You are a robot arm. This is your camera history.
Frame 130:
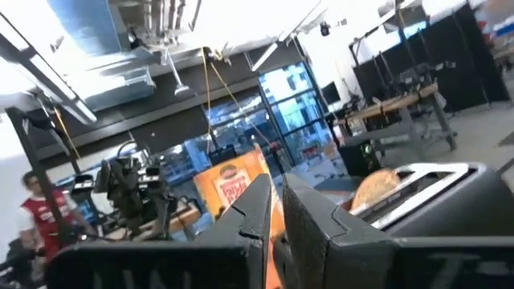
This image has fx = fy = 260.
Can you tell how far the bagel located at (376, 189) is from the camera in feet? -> 1.0ft
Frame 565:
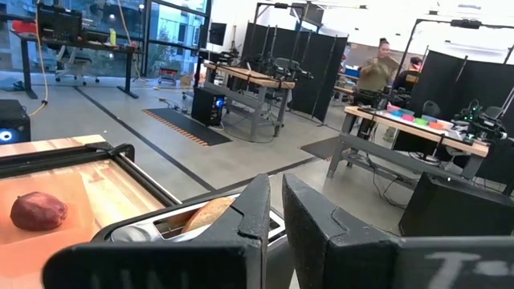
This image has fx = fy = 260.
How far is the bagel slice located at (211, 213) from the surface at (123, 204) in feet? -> 1.1ft
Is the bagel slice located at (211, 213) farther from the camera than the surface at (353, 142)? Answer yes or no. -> no
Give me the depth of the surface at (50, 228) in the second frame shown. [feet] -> 1.5ft
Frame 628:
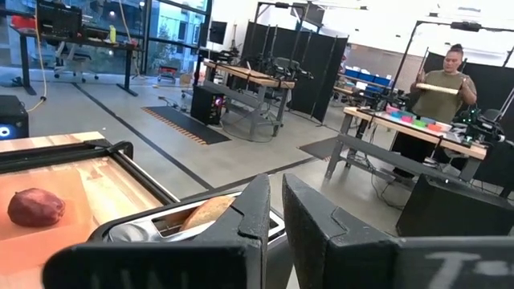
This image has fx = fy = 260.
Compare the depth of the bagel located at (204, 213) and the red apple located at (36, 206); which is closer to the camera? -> the bagel
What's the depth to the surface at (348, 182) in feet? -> 9.4ft
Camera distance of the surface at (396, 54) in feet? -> 14.4ft
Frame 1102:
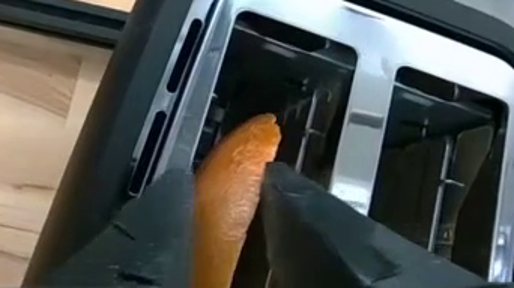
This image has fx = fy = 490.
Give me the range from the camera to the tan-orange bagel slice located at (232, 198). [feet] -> 0.4ft
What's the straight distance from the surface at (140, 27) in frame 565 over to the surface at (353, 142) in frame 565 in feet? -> 10.9ft
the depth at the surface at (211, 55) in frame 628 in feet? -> 10.5ft
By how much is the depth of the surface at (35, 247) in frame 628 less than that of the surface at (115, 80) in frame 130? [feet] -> 9.1ft
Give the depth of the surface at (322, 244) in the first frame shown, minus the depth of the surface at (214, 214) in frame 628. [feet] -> -0.8ft
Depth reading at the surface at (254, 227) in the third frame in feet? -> 0.2ft
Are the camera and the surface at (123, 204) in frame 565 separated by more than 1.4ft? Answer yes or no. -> yes
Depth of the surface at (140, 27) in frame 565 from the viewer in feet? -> 12.3ft
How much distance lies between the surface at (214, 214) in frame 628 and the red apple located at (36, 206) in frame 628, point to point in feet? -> 1.1ft
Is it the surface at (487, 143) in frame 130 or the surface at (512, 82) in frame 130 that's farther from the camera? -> the surface at (512, 82) in frame 130
